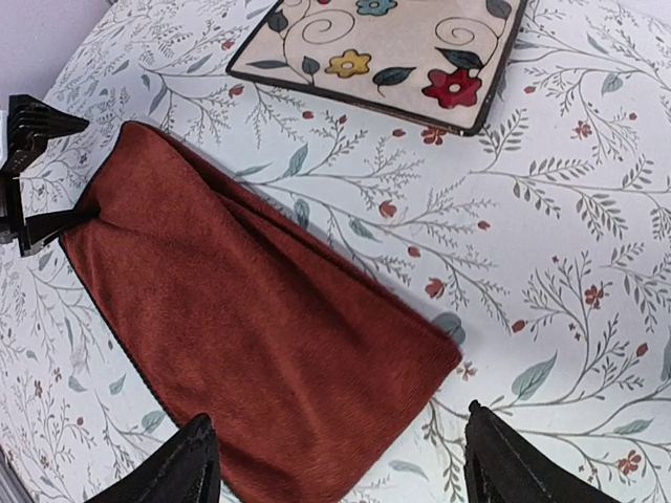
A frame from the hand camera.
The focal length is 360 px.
[request] depth from camera for the surface at (x=324, y=416)
[reply] 18.2 cm
[request] Distance of the surface at (x=330, y=197) from the lens?
[reply] 22.5 cm
[request] how far away is the surface at (x=266, y=116) from the camera in this shot
[reply] 25.9 cm
[request] distance camera the surface at (x=405, y=345)
[reply] 18.5 cm
[request] What's the depth of the surface at (x=222, y=432) in this frame?
[reply] 19.4 cm
